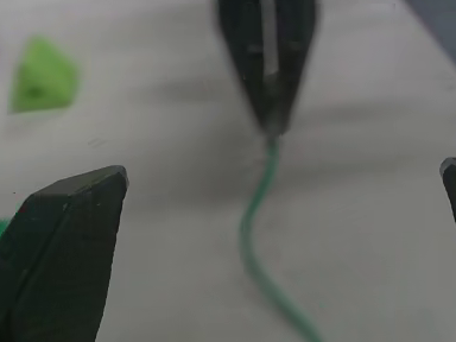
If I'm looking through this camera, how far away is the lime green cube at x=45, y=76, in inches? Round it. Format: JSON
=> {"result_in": 9}
